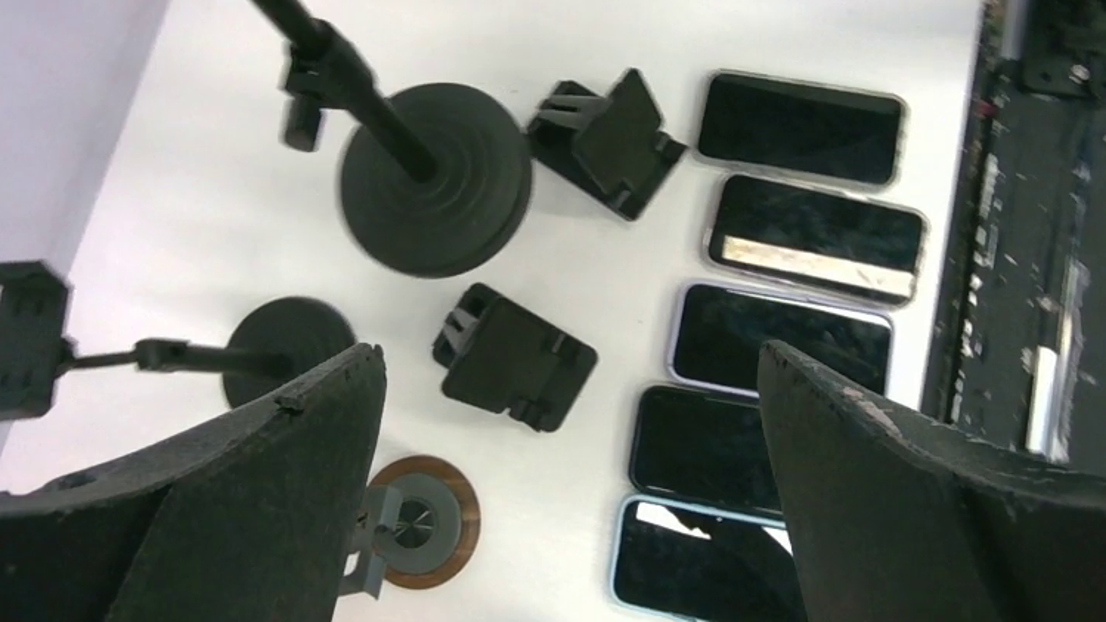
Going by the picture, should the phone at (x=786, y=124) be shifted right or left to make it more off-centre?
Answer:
right
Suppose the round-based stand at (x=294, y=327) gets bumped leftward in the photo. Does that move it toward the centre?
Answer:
no
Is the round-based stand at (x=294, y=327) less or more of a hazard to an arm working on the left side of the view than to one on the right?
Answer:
more
